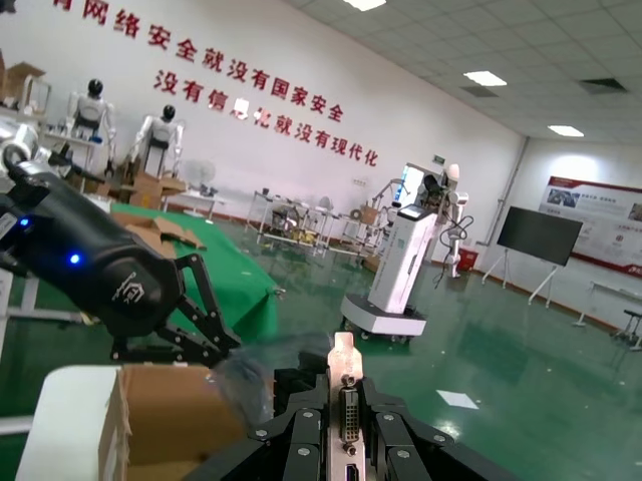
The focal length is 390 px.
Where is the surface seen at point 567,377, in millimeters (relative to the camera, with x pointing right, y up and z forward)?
(2493, -1372, 3970)

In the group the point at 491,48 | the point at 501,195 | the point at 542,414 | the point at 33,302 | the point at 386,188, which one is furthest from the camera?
the point at 501,195

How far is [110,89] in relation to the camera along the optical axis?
17.800 ft

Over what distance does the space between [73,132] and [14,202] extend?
18.201ft

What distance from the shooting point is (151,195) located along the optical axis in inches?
125.63

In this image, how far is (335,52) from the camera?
21.262 ft

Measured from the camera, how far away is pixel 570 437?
8.866 ft

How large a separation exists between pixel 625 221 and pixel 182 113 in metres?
7.216

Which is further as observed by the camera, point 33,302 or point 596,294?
point 596,294

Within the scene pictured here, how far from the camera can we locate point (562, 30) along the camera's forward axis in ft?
14.201

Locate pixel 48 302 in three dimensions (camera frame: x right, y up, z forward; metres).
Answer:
(-1.661, -0.358, 2.353)

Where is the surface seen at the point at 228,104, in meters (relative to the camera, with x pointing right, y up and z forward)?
(-1.466, 2.140, 6.056)

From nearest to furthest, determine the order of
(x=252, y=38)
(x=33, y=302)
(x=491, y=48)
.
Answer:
(x=33, y=302) → (x=491, y=48) → (x=252, y=38)

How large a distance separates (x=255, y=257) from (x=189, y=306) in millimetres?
4794

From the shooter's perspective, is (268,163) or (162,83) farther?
(268,163)

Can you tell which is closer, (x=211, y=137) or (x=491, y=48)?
(x=491, y=48)

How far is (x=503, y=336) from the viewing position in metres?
4.774

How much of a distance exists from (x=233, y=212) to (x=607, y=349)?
604.5 centimetres

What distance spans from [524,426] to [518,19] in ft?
13.966

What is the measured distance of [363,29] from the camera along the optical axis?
237.71 inches

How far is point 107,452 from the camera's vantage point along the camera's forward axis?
47.8cm

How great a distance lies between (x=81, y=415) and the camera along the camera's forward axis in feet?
2.110

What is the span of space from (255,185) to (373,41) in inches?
118.63
